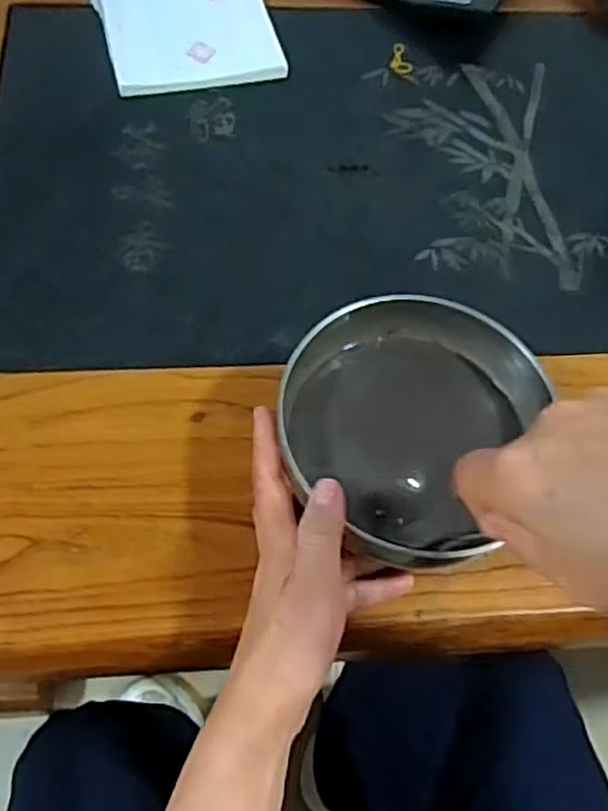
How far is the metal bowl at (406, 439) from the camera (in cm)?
43.1
